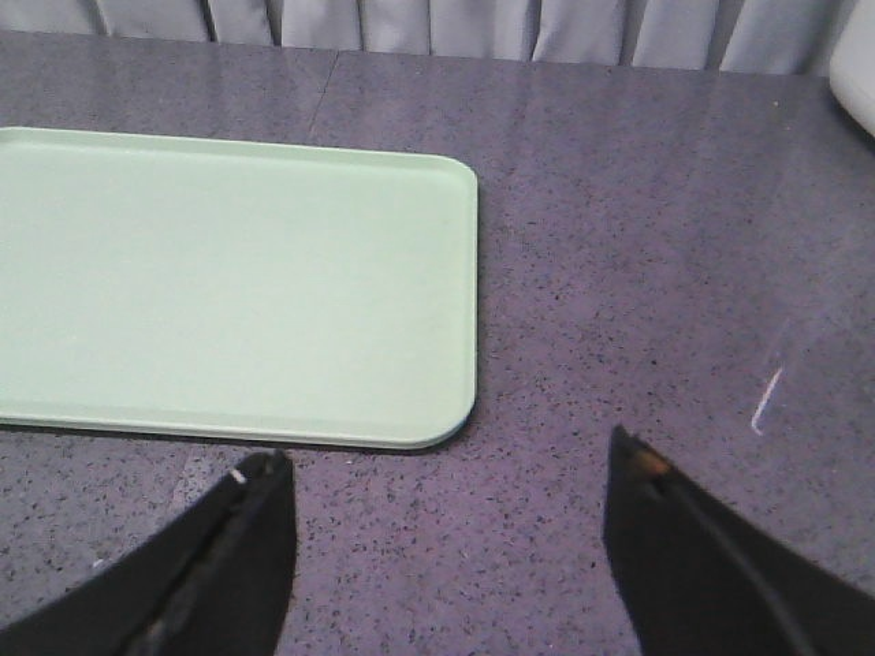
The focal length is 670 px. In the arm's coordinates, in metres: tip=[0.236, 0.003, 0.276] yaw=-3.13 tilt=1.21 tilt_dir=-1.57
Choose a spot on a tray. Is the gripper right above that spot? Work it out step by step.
Tray: at (208, 287)
Where the gripper would land: below the image
Error right in the image ≈ -0.133 m
Error up in the image ≈ 0.243 m
Image right, in the arm's axes = (cos(yaw), sin(yaw)) = (cos(-3.13), sin(-3.13)) = (-1.000, -0.012)
Image up, in the arm's axes = (-sin(yaw), cos(yaw)) = (0.012, -1.000)
Move = error right × image right + error up × image up = -0.133 × (-1.000, -0.012) + 0.243 × (0.012, -1.000) = (0.136, -0.241) m
Target = tip + move = (0.236, 0.003) + (0.136, -0.241) = (0.372, -0.238) m
Distance to move = √(0.136² + (-0.241)²) = 0.277 m
Lined up (within 0.02 m)? 0.277 ≥ 0.02, so no
